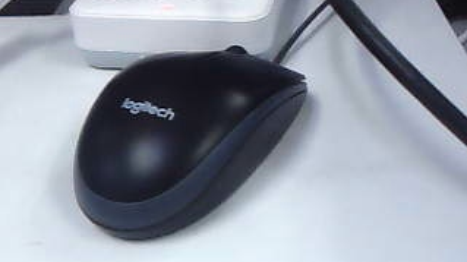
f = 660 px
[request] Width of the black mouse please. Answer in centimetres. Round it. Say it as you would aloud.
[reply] Six centimetres.
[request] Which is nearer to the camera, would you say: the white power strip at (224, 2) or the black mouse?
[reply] The black mouse.
